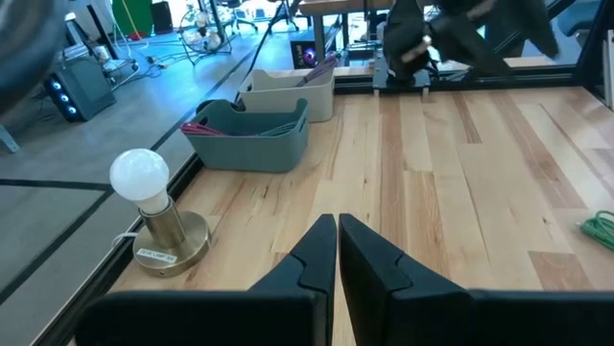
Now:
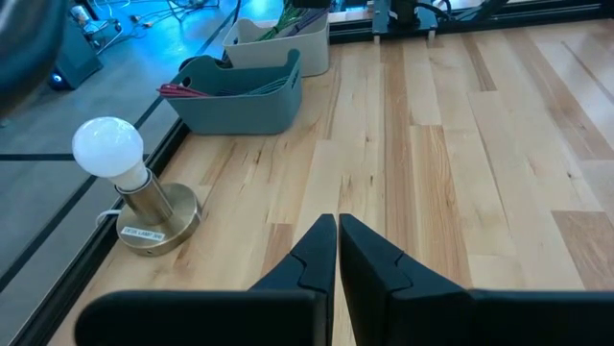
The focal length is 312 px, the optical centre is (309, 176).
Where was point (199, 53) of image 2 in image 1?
[210, 94]
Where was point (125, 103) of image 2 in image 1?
[134, 136]
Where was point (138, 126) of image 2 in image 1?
hidden
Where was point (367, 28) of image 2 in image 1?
[368, 82]
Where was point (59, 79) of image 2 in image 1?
[74, 111]
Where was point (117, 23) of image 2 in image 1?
[134, 63]
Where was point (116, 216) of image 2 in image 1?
[133, 238]
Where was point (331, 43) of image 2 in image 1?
[335, 94]
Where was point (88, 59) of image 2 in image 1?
[103, 94]
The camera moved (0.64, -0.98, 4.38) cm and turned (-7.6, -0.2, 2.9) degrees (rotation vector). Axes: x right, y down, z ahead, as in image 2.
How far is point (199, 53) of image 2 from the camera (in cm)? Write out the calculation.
Same point in image 1: (210, 94)
Lens distortion: small
Without the rotation = (210, 94) rotated by (7.6, 0.2, -2.9) degrees = (202, 53)
Disparity in x = 202 − 199 = 3 px, too small to triangulate
Depth ≈ 297.0 cm
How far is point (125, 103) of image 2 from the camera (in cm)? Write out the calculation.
Same point in image 1: (134, 136)
Lens distortion: small
Without the rotation = (134, 136) rotated by (7.6, 0.2, -2.9) degrees = (128, 102)
Disparity in x = 128 − 125 = 3 px, too small to triangulate
Depth ≈ 251.1 cm
